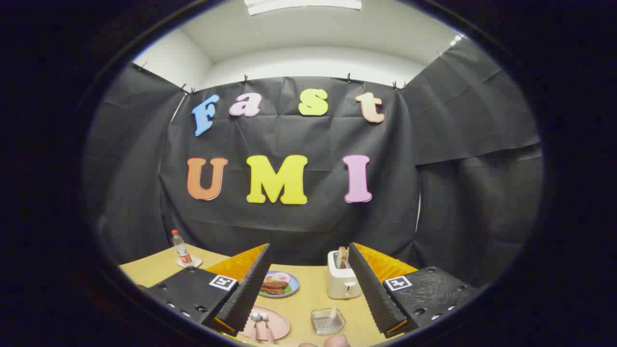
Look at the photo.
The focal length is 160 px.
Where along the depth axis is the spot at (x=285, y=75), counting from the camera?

38.2 in

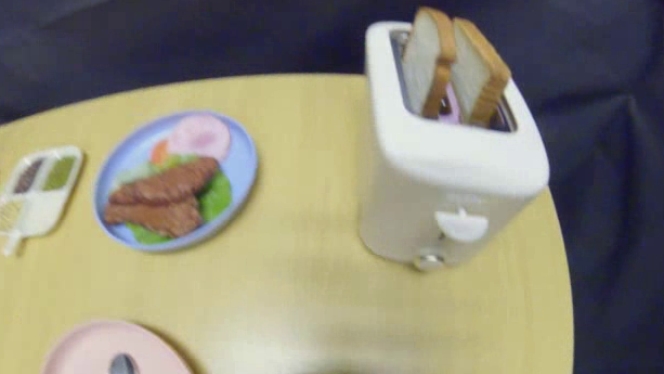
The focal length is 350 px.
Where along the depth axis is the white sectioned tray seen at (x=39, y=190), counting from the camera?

14.1 in

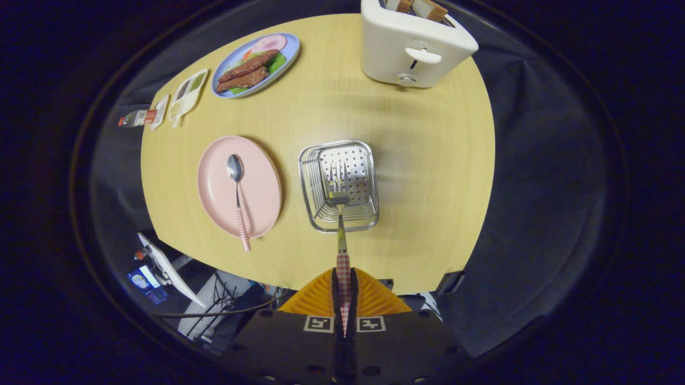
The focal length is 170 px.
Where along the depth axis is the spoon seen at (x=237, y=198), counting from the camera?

10.6 in

